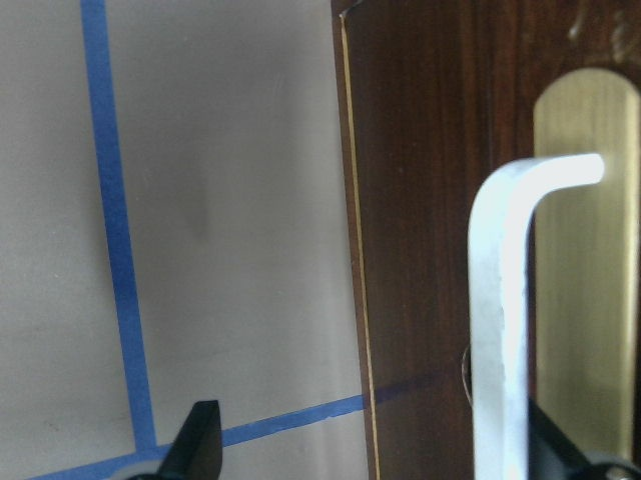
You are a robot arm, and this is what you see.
depth excess of the spot at (x=84, y=422) over the spot at (x=572, y=394):
9 cm
nearest pick (the silver handle at pixel (x=496, y=320), the spot at (x=554, y=405)):
the silver handle at pixel (x=496, y=320)
the spot at (x=326, y=316) camera range:
27 cm
the spot at (x=308, y=169) z-depth:
25 cm
distant one of the spot at (x=4, y=131), the spot at (x=260, y=403):
the spot at (x=260, y=403)
real distance the silver handle at pixel (x=496, y=320) to the spot at (x=84, y=422):
20 cm
straight-line distance the spot at (x=572, y=394) to the spot at (x=308, y=169):
17 cm
